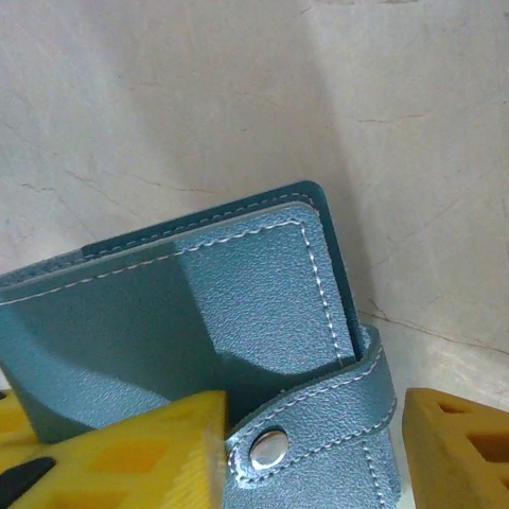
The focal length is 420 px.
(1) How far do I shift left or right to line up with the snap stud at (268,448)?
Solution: left by 0.4 inches
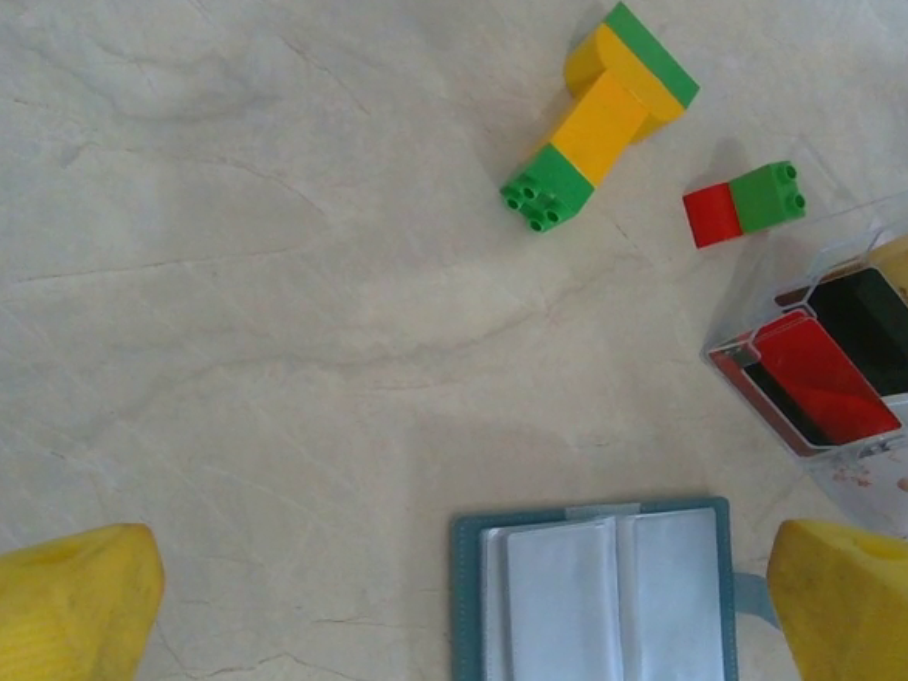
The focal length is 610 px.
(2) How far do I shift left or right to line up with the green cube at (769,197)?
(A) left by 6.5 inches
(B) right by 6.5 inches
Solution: B
